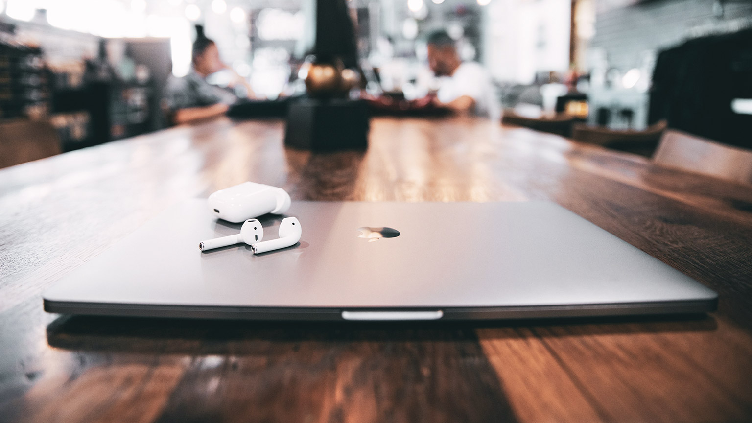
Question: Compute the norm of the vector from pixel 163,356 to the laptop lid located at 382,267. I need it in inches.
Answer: 3.9 inches

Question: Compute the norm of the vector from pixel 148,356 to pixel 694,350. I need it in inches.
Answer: 8.8 inches

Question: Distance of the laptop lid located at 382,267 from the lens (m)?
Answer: 0.242 meters

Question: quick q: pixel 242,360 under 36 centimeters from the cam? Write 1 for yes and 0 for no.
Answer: 1

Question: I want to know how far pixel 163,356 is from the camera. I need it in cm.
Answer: 21.6 centimeters

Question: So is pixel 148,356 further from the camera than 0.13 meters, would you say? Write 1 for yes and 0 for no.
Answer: 1

